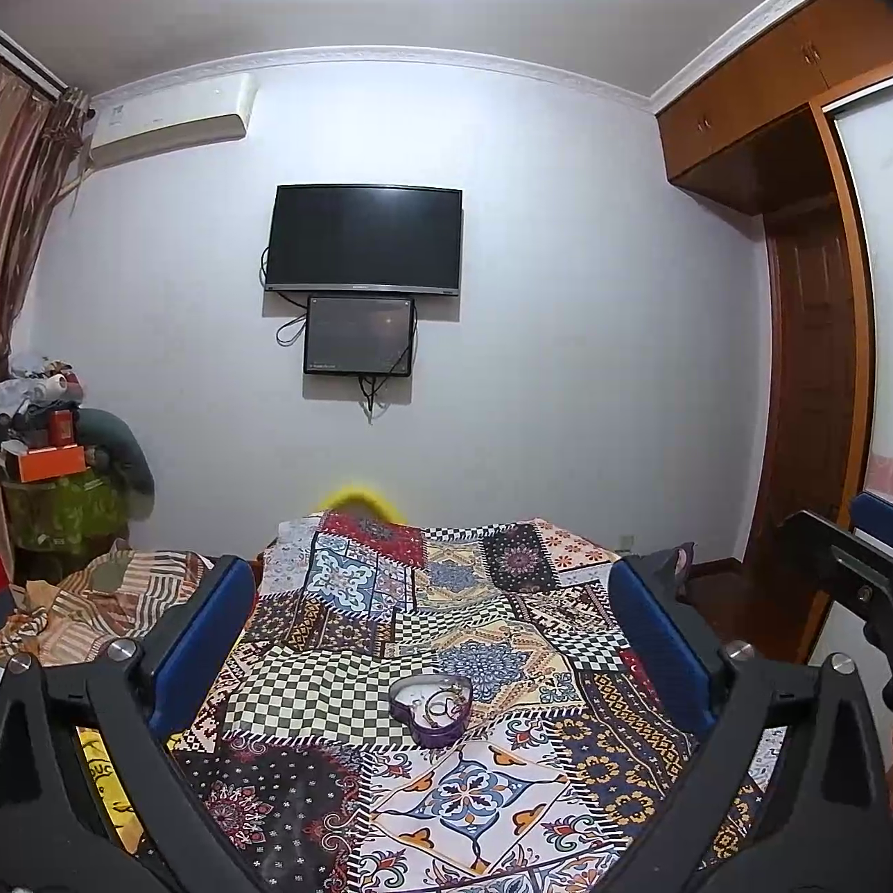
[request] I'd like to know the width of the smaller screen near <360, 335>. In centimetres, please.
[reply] Best guess: 39.1 cm.
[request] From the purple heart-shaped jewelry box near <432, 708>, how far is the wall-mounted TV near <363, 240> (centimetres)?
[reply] approx 149.6 cm
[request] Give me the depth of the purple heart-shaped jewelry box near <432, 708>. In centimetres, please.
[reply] I'd estimate 42.3 cm.
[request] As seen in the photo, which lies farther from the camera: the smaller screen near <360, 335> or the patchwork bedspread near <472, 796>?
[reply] the smaller screen
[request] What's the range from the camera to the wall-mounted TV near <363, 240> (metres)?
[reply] About 1.457 m.
